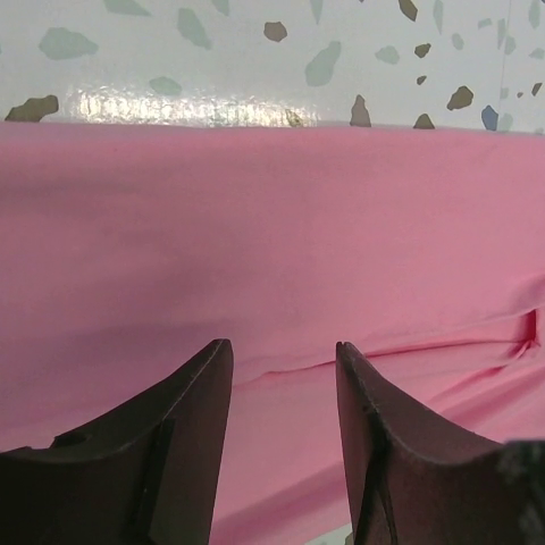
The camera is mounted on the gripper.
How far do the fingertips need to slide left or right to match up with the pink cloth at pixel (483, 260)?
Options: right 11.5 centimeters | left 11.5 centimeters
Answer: right 11.5 centimeters
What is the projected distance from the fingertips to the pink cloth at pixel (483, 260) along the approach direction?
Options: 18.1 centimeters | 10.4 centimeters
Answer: 10.4 centimeters
